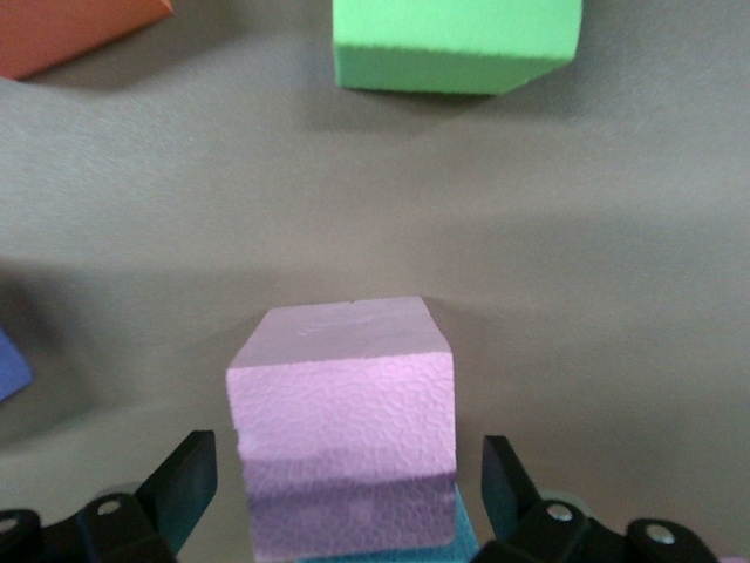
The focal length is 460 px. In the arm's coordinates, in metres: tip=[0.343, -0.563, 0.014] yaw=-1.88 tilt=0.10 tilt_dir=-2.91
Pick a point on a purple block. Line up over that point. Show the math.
Purple block: at (340, 387)
Going straight down, the gripper lands at: (350, 458)
Error right in the picture ≈ 0.000 m
Error up in the picture ≈ 0.044 m
Picture right, in the arm's axes = (cos(yaw), sin(yaw)) = (cos(-1.88), sin(-1.88)) = (-0.304, -0.953)
Picture up, in the arm's axes = (-sin(yaw), cos(yaw)) = (0.953, -0.304)
Move = error right × picture right + error up × picture up = 0.000 × (-0.304, -0.953) + 0.044 × (0.953, -0.304) = (0.042, -0.013) m
New position = tip + move = (0.343, -0.563) + (0.042, -0.013) = (0.385, -0.576) m
Distance to move = √(0.042² + (-0.013)²) = 0.044 m
Lined up already (within 0.02 m)? 0.044 ≥ 0.02, so no
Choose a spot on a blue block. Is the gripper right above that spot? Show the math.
Blue block: at (14, 370)
Going straight down, the gripper lands at: (350, 458)
Error right in the picture ≈ -0.127 m
Error up in the picture ≈ 0.031 m
Picture right, in the arm's axes = (cos(yaw), sin(yaw)) = (cos(-1.88), sin(-1.88)) = (-0.304, -0.953)
Picture up, in the arm's axes = (-sin(yaw), cos(yaw)) = (0.953, -0.304)
Move = error right × picture right + error up × picture up = -0.127 × (-0.304, -0.953) + 0.031 × (0.953, -0.304) = (0.068, 0.112) m
New position = tip + move = (0.343, -0.563) + (0.068, 0.112) = (0.411, -0.451) m
Distance to move = √(0.068² + 0.112²) = 0.131 m
Lined up (within 0.02 m)? 0.131 ≥ 0.02, so no
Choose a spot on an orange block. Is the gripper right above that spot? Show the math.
Orange block: at (42, 32)
Going straight down, the gripper lands at: (350, 458)
Error right in the picture ≈ -0.090 m
Error up in the picture ≈ 0.143 m
Picture right, in the arm's axes = (cos(yaw), sin(yaw)) = (cos(-1.88), sin(-1.88)) = (-0.304, -0.953)
Picture up, in the arm's axes = (-sin(yaw), cos(yaw)) = (0.953, -0.304)
Move = error right × picture right + error up × picture up = -0.090 × (-0.304, -0.953) + 0.143 × (0.953, -0.304) = (0.164, 0.042) m
New position = tip + move = (0.343, -0.563) + (0.164, 0.042) = (0.507, -0.521) m
Distance to move = √(0.164² + 0.042²) = 0.169 m
Lined up (within 0.02 m)? 0.169 ≥ 0.02, so no
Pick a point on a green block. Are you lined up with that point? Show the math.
Green block: at (410, 46)
Going straight down, the gripper lands at: (350, 458)
Error right in the picture ≈ 0.018 m
Error up in the picture ≈ 0.127 m
Picture right, in the arm's axes = (cos(yaw), sin(yaw)) = (cos(-1.88), sin(-1.88)) = (-0.304, -0.953)
Picture up, in the arm's axes = (-sin(yaw), cos(yaw)) = (0.953, -0.304)
Move = error right × picture right + error up × picture up = 0.018 × (-0.304, -0.953) + 0.127 × (0.953, -0.304) = (0.116, -0.056) m
New position = tip + move = (0.343, -0.563) + (0.116, -0.056) = (0.459, -0.619) m
Distance to move = √(0.116² + (-0.056)²) = 0.129 m
Lined up (within 0.02 m)? 0.129 ≥ 0.02, so no
